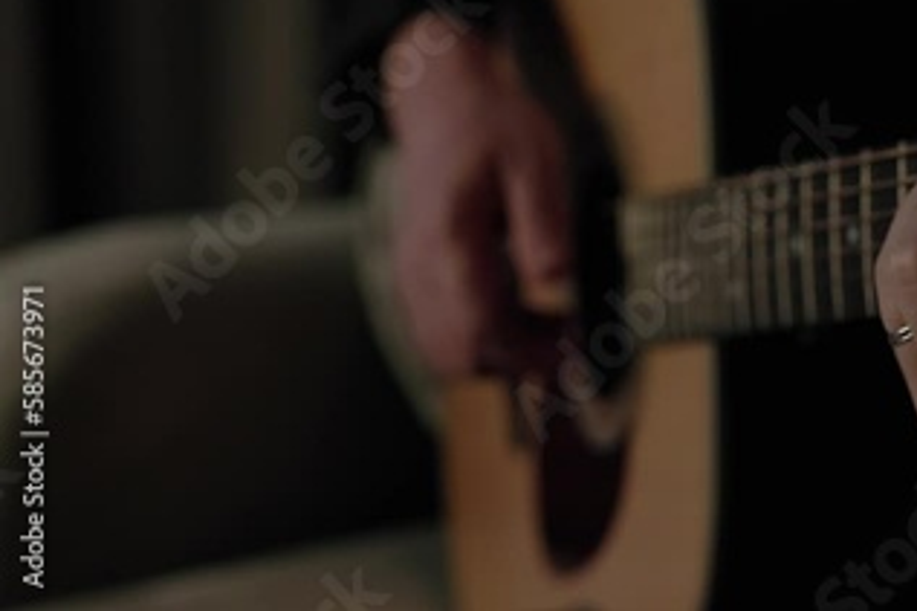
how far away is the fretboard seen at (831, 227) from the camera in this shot ~31.0 inches
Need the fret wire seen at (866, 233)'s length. ~1.9 inches
